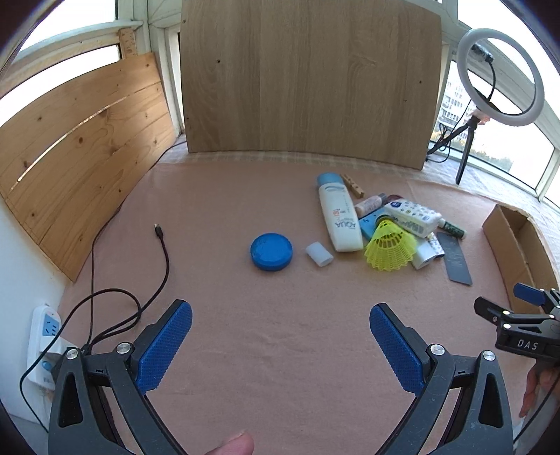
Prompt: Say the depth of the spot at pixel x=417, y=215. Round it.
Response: 10 inches

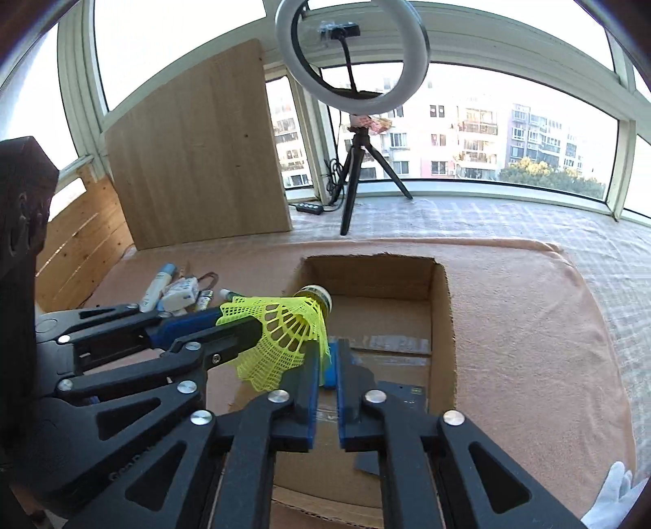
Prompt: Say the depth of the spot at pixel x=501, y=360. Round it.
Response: 9 inches

